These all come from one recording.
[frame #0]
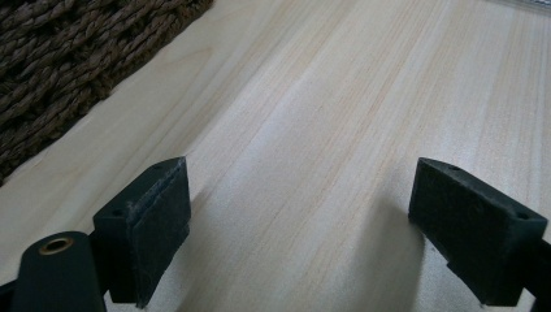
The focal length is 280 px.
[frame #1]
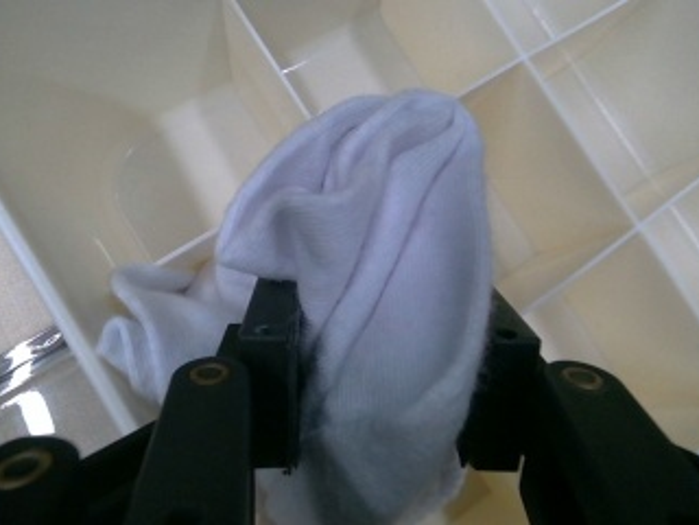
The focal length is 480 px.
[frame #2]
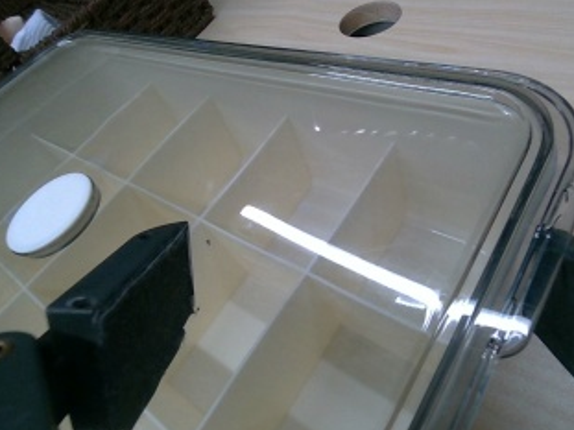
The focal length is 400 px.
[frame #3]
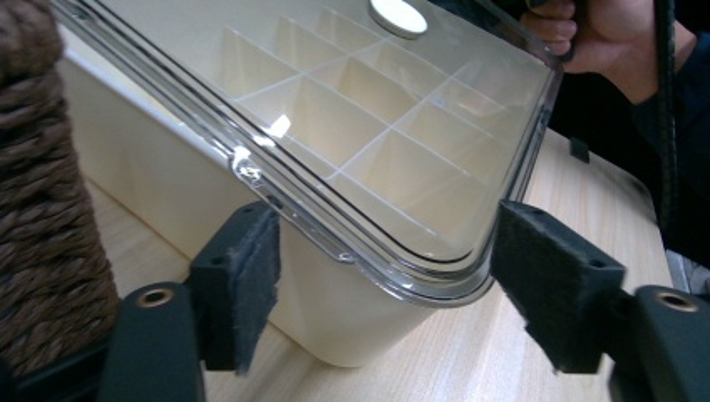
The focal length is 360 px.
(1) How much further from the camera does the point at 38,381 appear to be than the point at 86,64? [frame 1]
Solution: About 24mm.
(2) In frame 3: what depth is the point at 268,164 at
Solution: About 95mm.
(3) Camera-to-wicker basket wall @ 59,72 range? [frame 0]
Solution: About 104mm.
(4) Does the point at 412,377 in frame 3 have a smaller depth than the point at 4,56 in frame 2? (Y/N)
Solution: Y.
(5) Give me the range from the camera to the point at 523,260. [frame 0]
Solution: About 61mm.
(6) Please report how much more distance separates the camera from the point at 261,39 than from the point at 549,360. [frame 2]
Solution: About 213mm.
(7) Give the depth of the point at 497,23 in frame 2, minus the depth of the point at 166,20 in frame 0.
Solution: 121mm.
